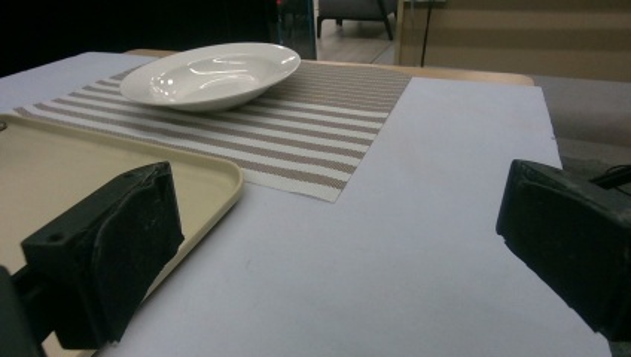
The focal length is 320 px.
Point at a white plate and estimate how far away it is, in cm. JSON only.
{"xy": [204, 79], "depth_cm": 44.0}
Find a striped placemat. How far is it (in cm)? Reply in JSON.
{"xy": [296, 137], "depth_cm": 31.3}
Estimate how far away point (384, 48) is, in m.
3.044
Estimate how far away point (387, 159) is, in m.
0.273
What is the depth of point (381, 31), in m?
3.532
